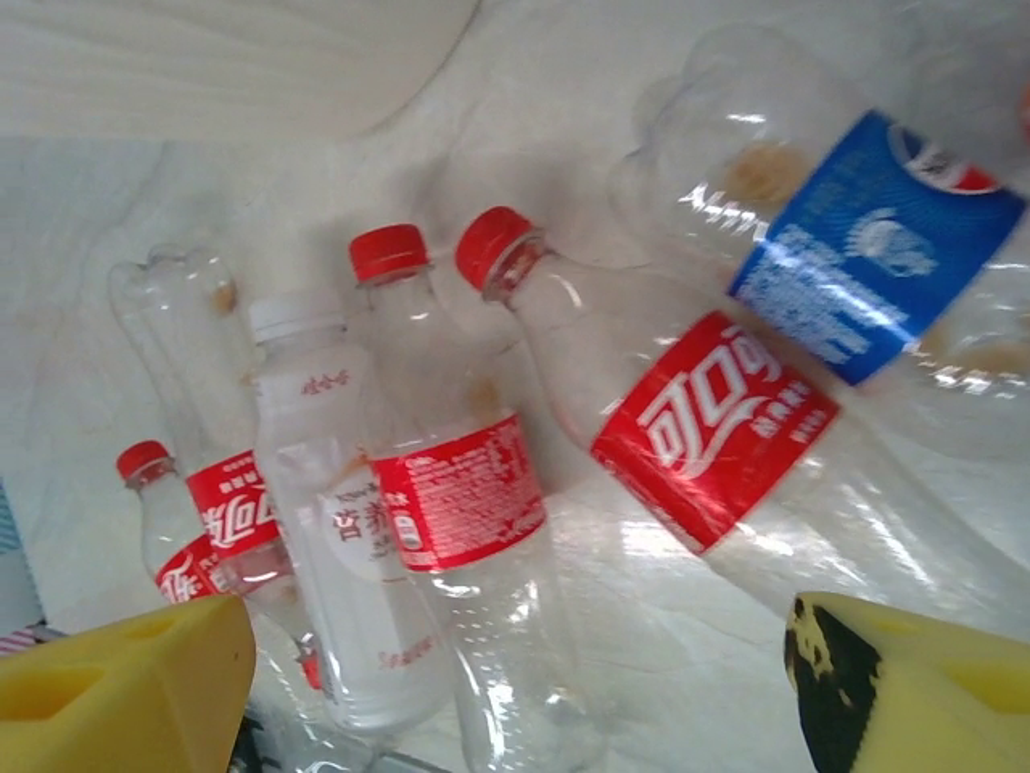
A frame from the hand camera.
Assess: is the blue label near [895, 224] narrow enough for a finger spread of 2 cm?
A) Yes
B) No
B
where is the white cap near [301, 310] relative to the blue label near [895, 224] in camera left/right, up/down, forward/back terms?
A) left 17.5 cm, down 0.2 cm, forward 13.7 cm
B) right 17.5 cm, down 0.2 cm, forward 13.7 cm
A
What displacement of the red label near [716, 422], in camera-frame left/right, up/down and forward/back, would make it coincide with the white cap near [301, 310]?
A) right 14.5 cm, down 4.3 cm, forward 10.8 cm
B) left 14.5 cm, down 4.3 cm, forward 10.8 cm
C) right 14.5 cm, up 4.3 cm, forward 10.8 cm
D) left 14.5 cm, up 4.3 cm, forward 10.8 cm
D
Would you say the red label near [716, 422] is wider than 10 cm?
A) Yes
B) No
B
Is the white cap near [301, 310] narrow enough for fingers limited to a 2.9 cm opening?
A) Yes
B) No
A
